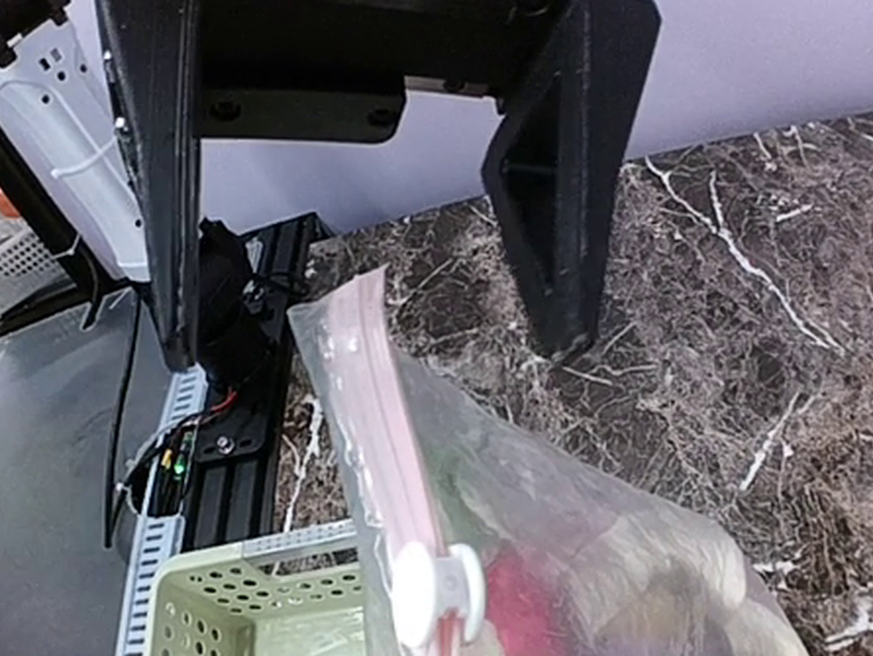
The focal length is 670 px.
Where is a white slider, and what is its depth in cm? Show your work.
Pixel: (432, 590)
Edge pixels: (391, 596), (485, 596)
Size in pixels = 485 - 391 = 94 px
True size ~ 1.4 cm
Distance from the camera = focal length * true size / size in pixels = 670 * 1.4 / 94 = 10.0 cm
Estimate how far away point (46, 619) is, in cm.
47.0
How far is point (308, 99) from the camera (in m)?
0.146
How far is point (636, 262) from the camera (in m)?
0.528
